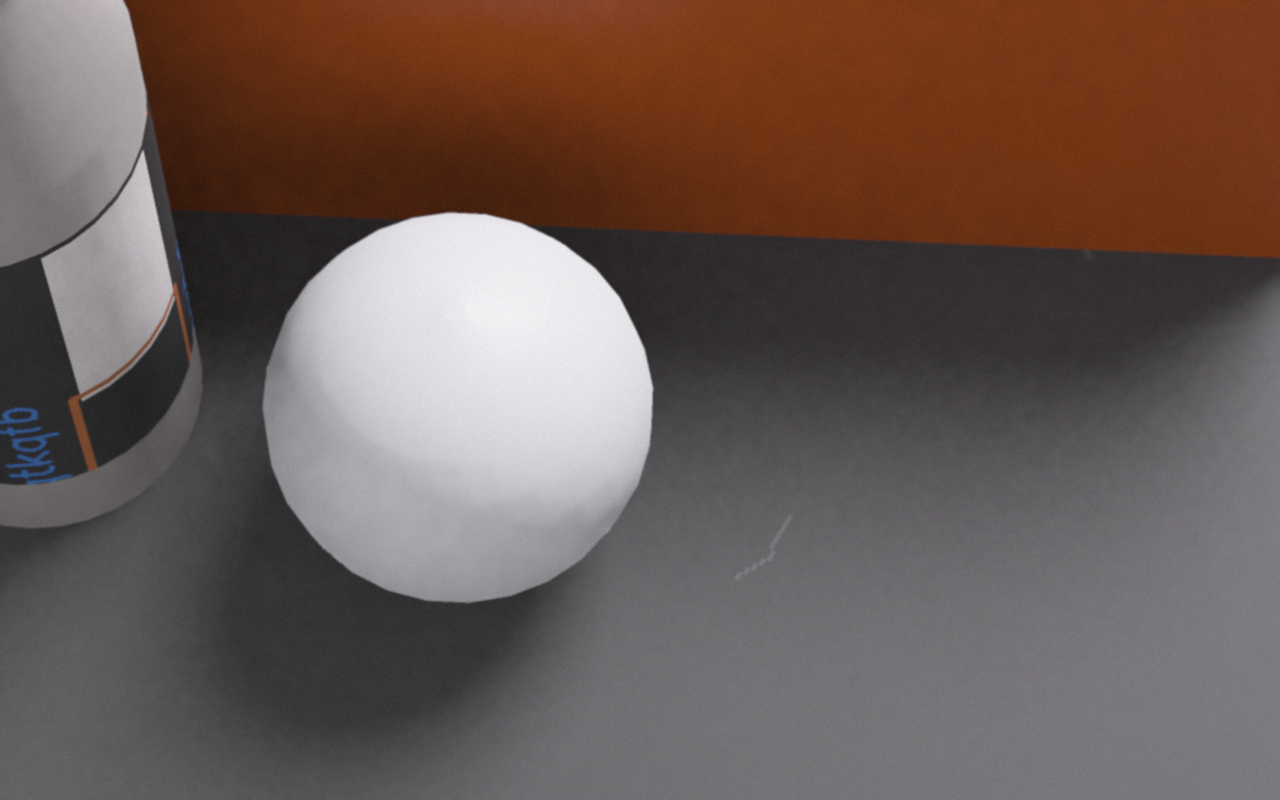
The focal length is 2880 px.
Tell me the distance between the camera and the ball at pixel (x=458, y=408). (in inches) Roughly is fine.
16 inches.

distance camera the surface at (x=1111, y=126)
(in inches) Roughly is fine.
17 inches.

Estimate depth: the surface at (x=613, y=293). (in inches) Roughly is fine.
16 inches.

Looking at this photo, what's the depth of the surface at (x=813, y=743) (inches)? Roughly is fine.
17 inches.

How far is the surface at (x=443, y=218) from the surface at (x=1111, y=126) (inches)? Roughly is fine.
4 inches.

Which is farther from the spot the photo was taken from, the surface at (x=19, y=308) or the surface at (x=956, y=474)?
The surface at (x=956, y=474).

